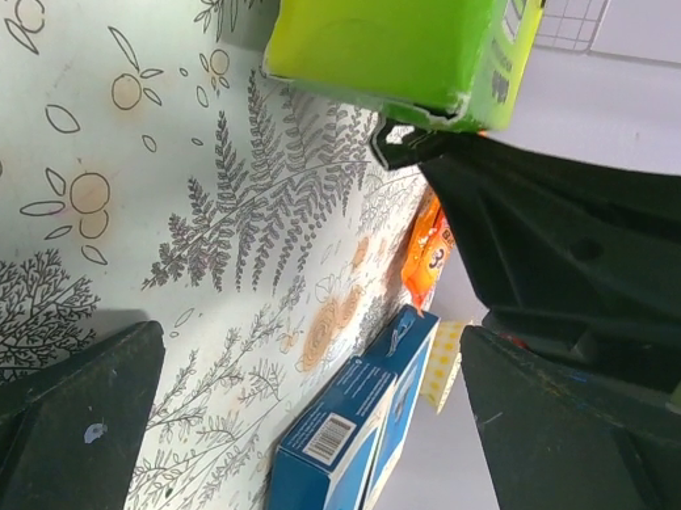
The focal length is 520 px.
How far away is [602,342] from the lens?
0.180 meters

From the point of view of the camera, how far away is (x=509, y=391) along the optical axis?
0.115 metres

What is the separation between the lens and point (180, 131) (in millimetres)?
134

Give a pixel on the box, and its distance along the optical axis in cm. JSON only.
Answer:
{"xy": [403, 21], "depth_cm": 11.7}

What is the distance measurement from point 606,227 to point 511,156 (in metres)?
0.040

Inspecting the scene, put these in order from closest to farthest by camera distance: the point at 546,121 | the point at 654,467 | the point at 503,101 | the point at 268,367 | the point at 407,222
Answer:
1. the point at 654,467
2. the point at 503,101
3. the point at 268,367
4. the point at 407,222
5. the point at 546,121

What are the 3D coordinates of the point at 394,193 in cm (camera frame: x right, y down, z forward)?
(3.4, -3.9, 33.4)

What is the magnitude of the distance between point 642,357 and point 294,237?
13.5 centimetres

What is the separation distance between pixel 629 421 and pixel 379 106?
0.327ft

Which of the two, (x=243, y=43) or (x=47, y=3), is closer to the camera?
(x=47, y=3)

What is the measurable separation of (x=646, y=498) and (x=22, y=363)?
0.391 feet

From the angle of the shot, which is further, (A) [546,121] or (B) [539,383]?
(A) [546,121]

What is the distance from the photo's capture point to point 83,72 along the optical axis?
0.336 feet

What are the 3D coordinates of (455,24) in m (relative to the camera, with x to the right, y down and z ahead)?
(0.025, -0.050, 0.115)

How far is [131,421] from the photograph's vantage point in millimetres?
125

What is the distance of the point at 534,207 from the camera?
17.6 centimetres

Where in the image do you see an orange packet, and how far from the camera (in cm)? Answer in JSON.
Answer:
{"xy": [427, 251], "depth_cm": 40.1}

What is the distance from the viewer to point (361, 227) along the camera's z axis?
0.973ft

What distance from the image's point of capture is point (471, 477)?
0.727 metres
